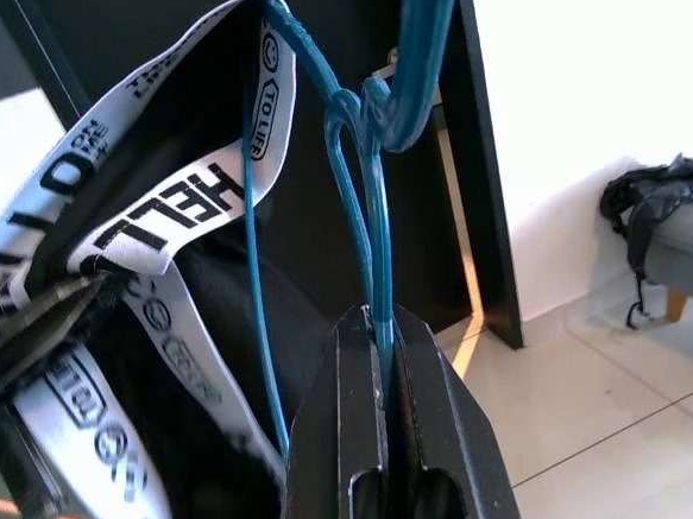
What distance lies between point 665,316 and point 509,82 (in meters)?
0.68

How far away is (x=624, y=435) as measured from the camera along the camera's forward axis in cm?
96.6

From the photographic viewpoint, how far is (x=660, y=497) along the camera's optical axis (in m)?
0.86

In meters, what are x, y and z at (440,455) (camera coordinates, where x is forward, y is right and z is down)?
(0.065, 0.013, 0.027)

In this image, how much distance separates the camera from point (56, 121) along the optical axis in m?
0.83

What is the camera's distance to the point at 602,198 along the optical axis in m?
1.14

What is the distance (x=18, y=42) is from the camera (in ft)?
2.58

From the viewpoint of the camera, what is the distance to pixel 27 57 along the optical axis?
0.80 meters

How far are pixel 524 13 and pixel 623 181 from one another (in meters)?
0.44

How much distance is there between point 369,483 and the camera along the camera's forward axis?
0.06 metres

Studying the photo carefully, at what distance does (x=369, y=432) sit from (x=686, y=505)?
1.05 metres

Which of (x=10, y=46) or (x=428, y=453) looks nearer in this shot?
(x=428, y=453)

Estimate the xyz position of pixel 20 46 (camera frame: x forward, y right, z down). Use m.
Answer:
(0.789, -0.545, -0.356)

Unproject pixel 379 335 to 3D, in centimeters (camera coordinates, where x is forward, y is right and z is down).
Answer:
(8.5, 0.6, 1.3)

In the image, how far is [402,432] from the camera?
0.233ft

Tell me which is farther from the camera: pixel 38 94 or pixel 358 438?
pixel 38 94

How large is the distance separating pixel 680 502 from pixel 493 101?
82.5 cm

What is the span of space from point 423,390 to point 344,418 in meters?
0.01

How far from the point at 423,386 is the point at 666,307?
1325 mm

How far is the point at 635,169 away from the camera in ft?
3.71
